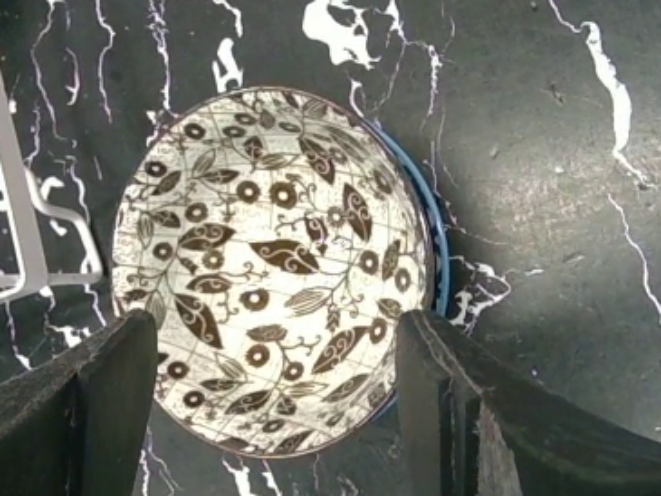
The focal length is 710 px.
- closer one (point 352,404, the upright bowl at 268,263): Point 352,404.
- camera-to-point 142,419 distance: 135 mm.
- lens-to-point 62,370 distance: 104 mm.
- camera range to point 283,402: 246 mm.
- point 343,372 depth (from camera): 249 mm.
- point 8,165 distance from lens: 288 mm.
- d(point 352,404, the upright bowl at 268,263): 73 mm.
